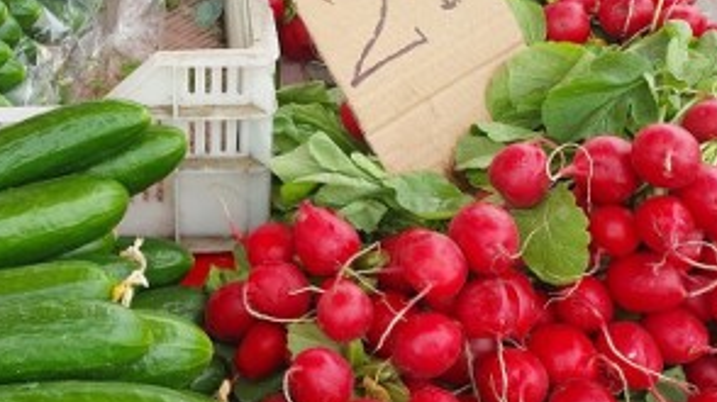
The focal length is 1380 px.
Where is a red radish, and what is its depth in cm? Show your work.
Position in the image: (498, 308)
Endpoints: (452, 310), (542, 305)
Size in pixels = sqrt((542 - 452)**2 + (310 - 305)**2) = 90 px
Actual size ~ 4.4 cm
Distance from the camera = focal length * actual size / size in pixels = 1380 * 4.4 / 90 = 67.5 cm
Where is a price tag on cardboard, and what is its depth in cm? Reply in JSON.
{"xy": [408, 28], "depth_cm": 79.8}
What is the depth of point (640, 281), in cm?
68.9
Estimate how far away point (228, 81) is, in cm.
75.1
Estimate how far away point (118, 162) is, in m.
0.723
